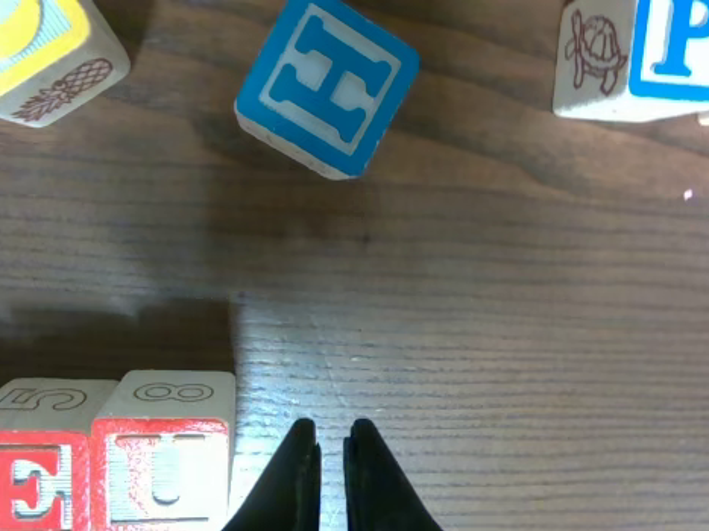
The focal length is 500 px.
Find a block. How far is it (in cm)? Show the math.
Position in the image: (333, 73)
Endpoints: (261, 50), (391, 121)
Size in pixels = √((391 - 261)² + (121 - 50)²) = 148 px
Physical size ≈ 3.0 cm
Distance from the camera = focal length · physical size / size in pixels = 500 · 3.0 / 148 = 10.1 cm
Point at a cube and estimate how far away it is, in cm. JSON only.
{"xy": [650, 52], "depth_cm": 11.0}
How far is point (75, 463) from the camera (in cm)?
10.8
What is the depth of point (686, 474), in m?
0.168
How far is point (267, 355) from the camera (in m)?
0.141
